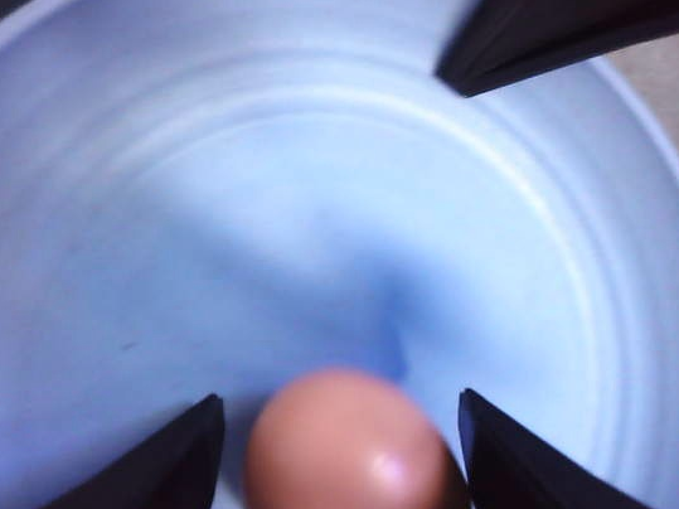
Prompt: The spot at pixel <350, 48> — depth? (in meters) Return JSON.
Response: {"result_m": 0.158}

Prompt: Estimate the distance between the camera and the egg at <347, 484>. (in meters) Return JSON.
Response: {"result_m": 0.097}

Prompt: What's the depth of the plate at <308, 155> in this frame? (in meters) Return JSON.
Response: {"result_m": 0.158}

